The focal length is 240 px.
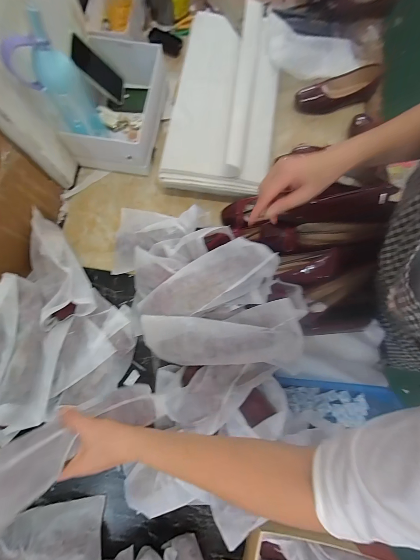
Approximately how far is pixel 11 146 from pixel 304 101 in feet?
2.519

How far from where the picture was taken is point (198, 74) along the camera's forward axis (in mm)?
657

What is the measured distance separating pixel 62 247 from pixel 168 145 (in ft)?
1.406

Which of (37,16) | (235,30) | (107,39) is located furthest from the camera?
(235,30)

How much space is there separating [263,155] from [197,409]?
2.412 feet

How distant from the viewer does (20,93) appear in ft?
1.527

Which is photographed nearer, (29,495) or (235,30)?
(29,495)

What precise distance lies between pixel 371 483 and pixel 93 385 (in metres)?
0.550

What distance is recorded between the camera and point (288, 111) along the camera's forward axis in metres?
0.738

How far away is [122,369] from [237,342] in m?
0.306

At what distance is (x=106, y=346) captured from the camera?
1.811 feet

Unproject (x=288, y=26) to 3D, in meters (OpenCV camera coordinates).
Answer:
(0.239, -0.775, 0.735)

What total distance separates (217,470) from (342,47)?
1160 millimetres

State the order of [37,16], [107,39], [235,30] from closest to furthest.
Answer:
[37,16]
[107,39]
[235,30]

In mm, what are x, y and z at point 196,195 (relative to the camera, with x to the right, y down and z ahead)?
(-38, -239, 678)

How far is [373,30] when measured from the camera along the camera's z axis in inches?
31.65

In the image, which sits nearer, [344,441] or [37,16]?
[344,441]

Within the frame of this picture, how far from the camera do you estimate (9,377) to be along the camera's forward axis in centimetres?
44.5

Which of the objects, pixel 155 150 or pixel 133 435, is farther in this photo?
pixel 155 150

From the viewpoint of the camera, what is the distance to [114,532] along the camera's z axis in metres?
0.539

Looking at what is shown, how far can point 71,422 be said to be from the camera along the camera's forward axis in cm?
32.6

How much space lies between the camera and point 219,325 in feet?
1.496

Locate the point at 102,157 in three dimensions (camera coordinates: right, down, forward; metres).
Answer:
(-0.284, -0.325, 0.636)
